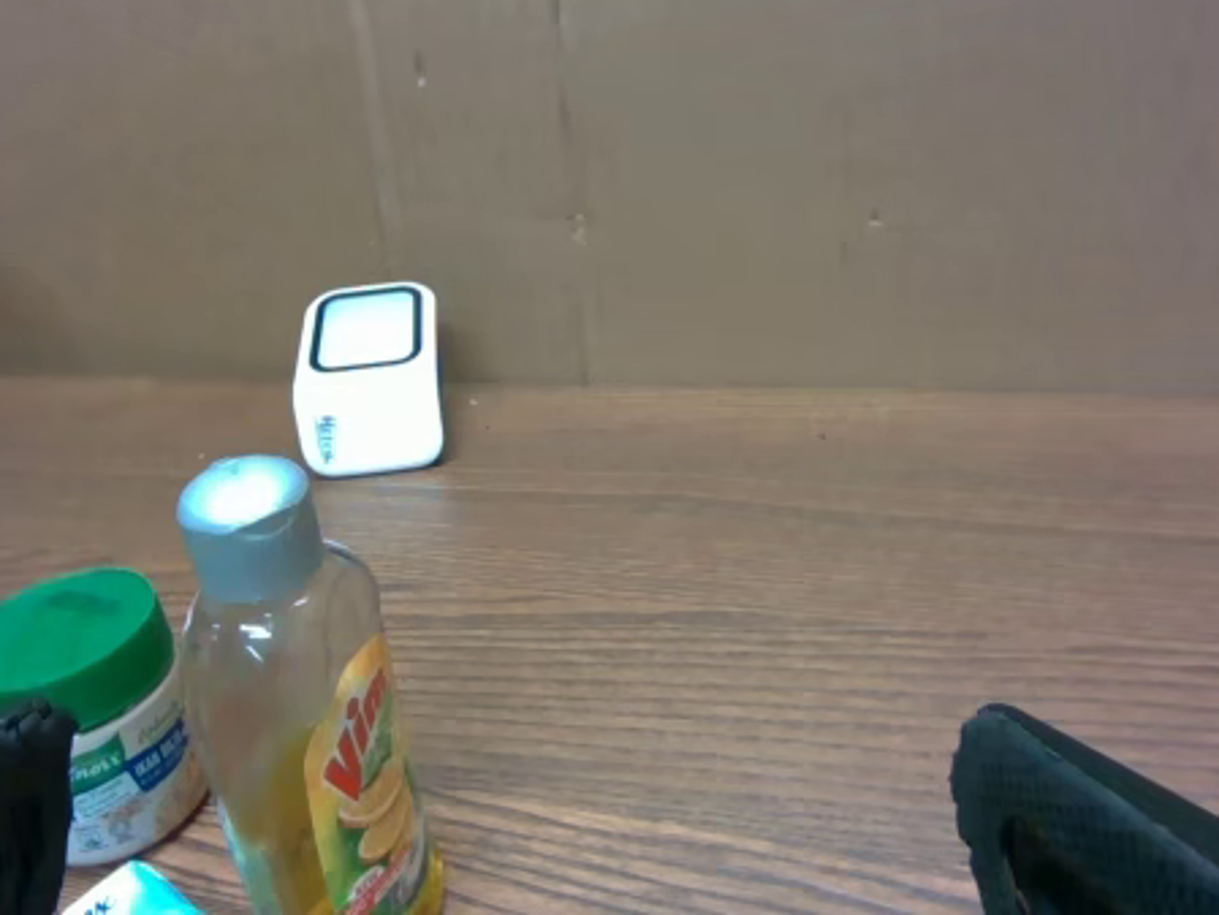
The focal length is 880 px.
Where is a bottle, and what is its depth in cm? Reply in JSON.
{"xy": [286, 661], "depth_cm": 21.2}
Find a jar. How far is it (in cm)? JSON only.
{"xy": [69, 644], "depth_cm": 29.0}
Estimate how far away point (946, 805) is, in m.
0.30
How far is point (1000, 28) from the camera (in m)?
0.49
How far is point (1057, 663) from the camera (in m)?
0.35
